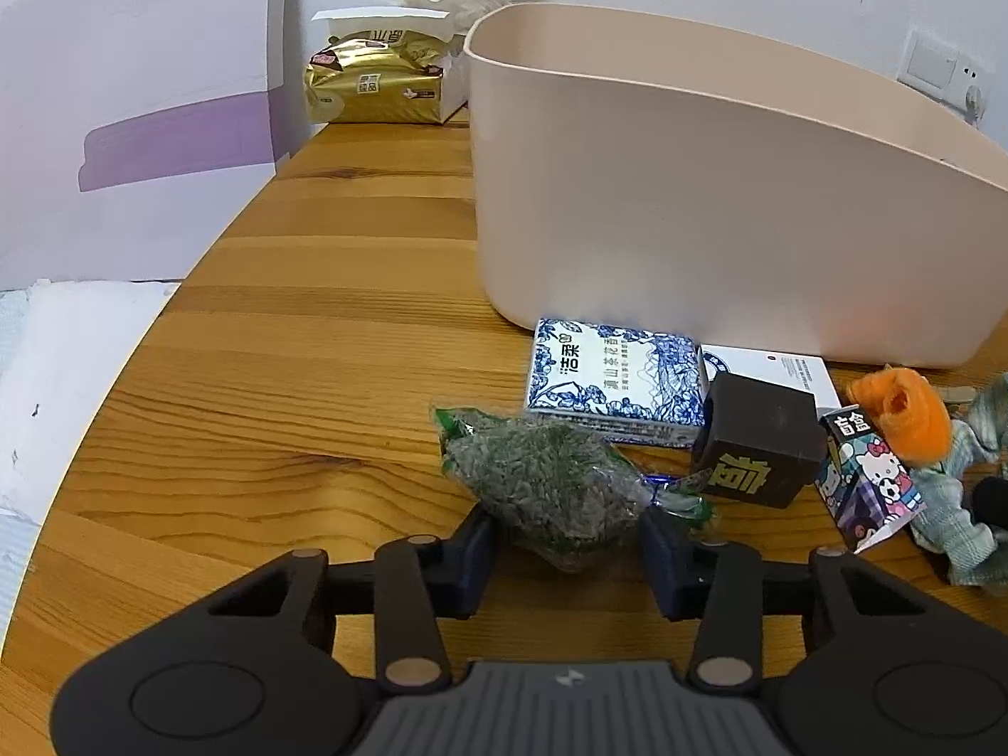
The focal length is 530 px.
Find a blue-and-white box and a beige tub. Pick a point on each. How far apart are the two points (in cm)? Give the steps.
Blue-and-white box: pixel (634, 386), depth ~ 18.6 cm
Beige tub: pixel (713, 184), depth ~ 15.7 cm
Gap across the image ~ 6.9 cm
Depth gap = 18.6 - 15.7 = 2.9 cm
Distance = sqrt(gap across the image**2 + depth gap**2) = sqrt(6.9**2 + 2.9**2) = 7.5 cm
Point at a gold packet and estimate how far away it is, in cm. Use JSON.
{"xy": [373, 75], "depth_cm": 36.4}
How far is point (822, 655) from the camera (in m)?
0.059
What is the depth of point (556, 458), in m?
0.143
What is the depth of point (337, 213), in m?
0.292
